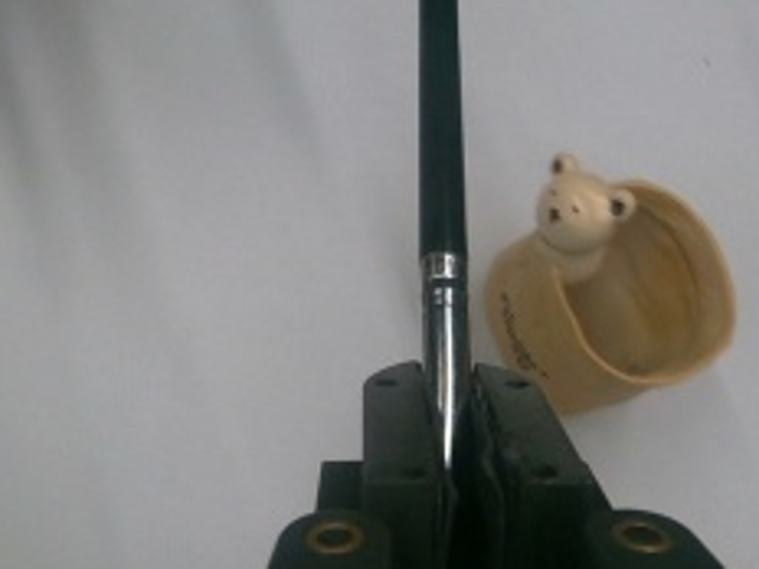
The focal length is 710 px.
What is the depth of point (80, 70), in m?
0.324
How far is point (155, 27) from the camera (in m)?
0.334
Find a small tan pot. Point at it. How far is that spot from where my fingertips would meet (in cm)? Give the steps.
Where the fingertips would meet: at (441, 417), depth ~ 11.2 cm
Small tan pot: at (610, 328), depth ~ 32.3 cm
Forward = object depth - fingertip depth = 32.3 - 11.2 = 21.1 cm
Right of the fingertips ~ 9.3 cm
Down from the fingertips ~ -2.8 cm
Total distance = sqrt(forward**2 + right**2 + down**2) = sqrt(21.1**2 + 9.3**2 + (-2.8)**2) = 23.2 cm
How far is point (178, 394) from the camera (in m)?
0.301
